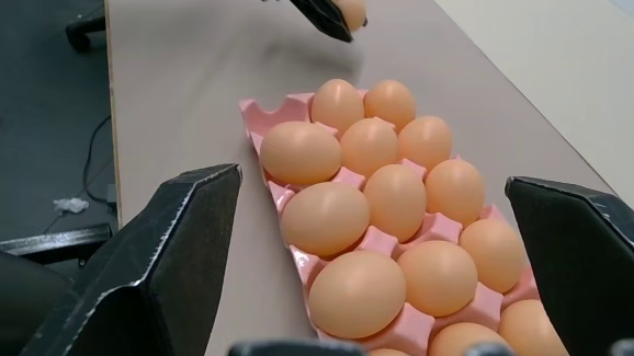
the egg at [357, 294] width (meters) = 0.05
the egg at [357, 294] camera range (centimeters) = 20
